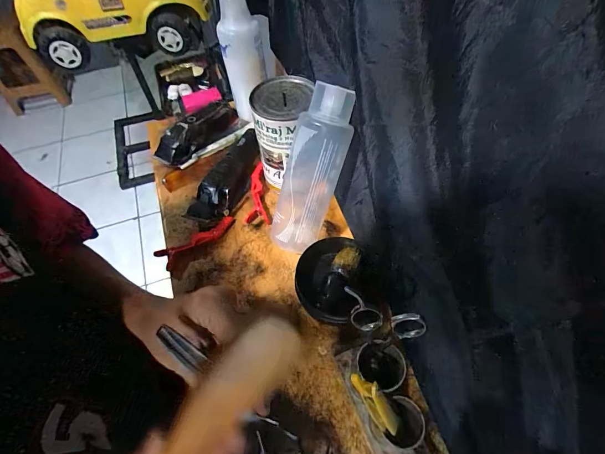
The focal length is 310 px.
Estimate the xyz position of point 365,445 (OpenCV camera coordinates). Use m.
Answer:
(0.061, 0.210, 0.302)

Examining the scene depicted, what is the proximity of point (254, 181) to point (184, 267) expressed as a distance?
159 mm

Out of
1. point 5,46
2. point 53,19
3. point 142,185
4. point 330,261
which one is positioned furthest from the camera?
point 5,46

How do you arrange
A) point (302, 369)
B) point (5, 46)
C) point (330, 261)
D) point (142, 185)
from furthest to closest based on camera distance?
point (5, 46)
point (142, 185)
point (330, 261)
point (302, 369)

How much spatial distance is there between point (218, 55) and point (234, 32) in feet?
3.439

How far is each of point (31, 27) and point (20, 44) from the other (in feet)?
3.970

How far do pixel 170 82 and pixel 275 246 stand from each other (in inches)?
41.29

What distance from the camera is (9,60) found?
2.024 m

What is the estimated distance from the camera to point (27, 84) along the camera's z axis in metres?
2.100

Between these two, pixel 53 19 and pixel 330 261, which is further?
pixel 53 19

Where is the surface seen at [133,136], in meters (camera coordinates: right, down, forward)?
(-1.034, -0.553, 1.914)

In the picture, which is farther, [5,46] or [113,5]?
[5,46]

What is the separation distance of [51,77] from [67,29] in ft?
4.242

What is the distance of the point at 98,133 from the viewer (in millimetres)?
2279

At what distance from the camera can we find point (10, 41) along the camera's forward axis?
1.927 m

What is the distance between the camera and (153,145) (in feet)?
6.086

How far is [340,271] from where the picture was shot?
36.6 cm

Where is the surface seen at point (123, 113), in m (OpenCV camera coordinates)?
(-1.288, -0.814, 2.251)

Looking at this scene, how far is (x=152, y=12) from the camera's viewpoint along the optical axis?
1.238m

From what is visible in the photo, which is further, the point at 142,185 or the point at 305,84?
the point at 142,185

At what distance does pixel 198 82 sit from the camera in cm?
116.8

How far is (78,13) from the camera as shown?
115.4cm

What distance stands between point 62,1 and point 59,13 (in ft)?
0.131
